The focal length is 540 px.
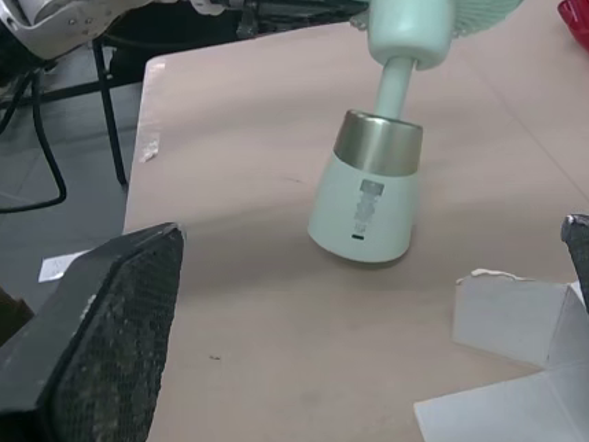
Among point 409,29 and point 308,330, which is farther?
point 308,330

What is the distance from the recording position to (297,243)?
0.424 meters

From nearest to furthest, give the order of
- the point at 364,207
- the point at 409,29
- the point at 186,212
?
the point at 409,29 < the point at 364,207 < the point at 186,212

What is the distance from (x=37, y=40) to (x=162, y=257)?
0.323m

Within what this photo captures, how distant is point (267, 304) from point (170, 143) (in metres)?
0.240

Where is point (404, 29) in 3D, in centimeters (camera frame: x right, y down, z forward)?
(6.3, -11.0, 29.8)

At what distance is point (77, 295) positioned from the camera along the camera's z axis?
71 mm

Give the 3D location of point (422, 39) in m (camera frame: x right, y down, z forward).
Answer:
(0.074, -0.105, 0.299)

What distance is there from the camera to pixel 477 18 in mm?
326

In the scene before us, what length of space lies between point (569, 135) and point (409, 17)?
10.08 inches

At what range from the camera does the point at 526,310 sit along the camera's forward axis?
0.960 feet

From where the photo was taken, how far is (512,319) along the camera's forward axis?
0.303 meters

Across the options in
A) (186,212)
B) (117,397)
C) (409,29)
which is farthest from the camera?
(186,212)

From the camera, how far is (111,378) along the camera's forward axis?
71mm

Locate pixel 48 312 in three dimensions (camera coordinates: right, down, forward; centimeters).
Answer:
(-3.0, 1.1, 6.9)

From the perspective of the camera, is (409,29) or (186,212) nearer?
(409,29)

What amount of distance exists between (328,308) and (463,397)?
0.106 meters

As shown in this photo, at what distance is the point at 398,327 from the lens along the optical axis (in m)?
0.358

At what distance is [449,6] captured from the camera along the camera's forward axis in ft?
0.992

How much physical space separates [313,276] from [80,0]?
0.243 metres

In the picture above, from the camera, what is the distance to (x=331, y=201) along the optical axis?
37.0 cm

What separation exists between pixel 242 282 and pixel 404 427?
15.7 cm
